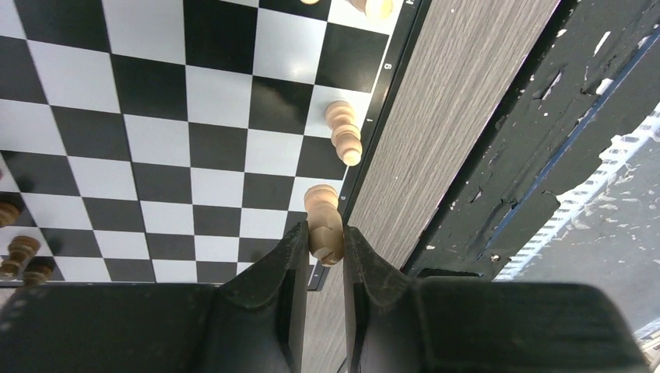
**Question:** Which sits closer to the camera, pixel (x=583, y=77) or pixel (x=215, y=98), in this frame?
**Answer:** Pixel (x=215, y=98) is nearer the lens.

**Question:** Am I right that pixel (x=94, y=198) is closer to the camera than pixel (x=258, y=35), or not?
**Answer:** No.

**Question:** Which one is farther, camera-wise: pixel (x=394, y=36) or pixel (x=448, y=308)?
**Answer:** Pixel (x=394, y=36) is further.

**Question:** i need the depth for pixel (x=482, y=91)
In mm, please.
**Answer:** Roughly 211 millimetres.

